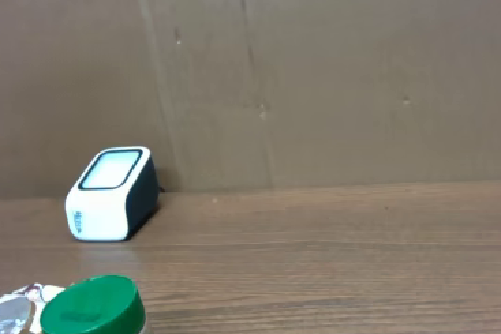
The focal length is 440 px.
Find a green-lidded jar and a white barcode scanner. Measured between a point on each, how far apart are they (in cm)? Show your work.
Green-lidded jar: at (92, 319), depth ≈ 29.0 cm
White barcode scanner: at (111, 203), depth ≈ 55.6 cm
Offset across the image ≈ 11.6 cm
Depth offset = 55.6 - 29.0 = 26.6 cm
Distance = √(offset across the image² + depth offset²) = √(11.6² + 26.6²) = 29.0 cm
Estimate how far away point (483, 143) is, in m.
0.58
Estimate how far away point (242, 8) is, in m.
0.57
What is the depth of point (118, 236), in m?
0.57
